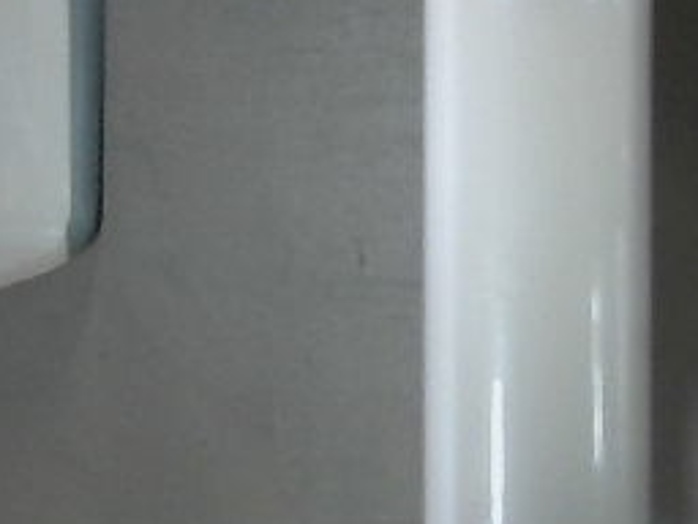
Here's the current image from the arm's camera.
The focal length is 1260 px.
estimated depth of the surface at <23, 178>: 204 mm
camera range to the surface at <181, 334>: 202 mm
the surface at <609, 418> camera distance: 131 mm
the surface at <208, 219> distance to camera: 195 mm
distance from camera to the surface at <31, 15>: 196 mm
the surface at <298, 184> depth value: 189 mm
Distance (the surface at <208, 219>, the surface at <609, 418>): 84 mm
